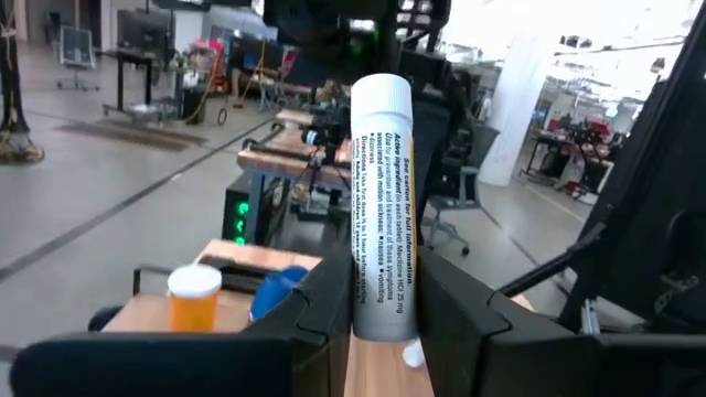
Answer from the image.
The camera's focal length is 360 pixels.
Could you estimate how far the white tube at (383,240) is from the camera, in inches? 3.8
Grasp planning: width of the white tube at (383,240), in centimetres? 1.7
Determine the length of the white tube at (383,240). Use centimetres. 7.5
